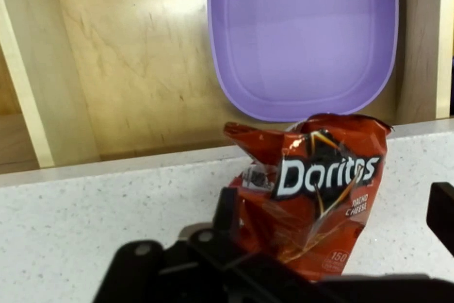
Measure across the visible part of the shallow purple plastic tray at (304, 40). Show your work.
Physical size ≈ 18.2 cm
Opposite edges: (213, 54), (395, 54)
Size in pixels = 395 − 213 = 182 px
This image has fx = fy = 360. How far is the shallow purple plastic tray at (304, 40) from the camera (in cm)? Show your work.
Distance from the camera = focal length × physical size / size in pixels = 360 × 18.2 / 182 = 36.0 cm
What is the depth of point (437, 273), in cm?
30.7
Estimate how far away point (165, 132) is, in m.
0.401
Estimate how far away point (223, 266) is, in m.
0.097
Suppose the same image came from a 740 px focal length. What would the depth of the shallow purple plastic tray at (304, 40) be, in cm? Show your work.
Distance from the camera = focal length × physical size / size in pixels = 740 × 18.2 / 182 = 74.0 cm
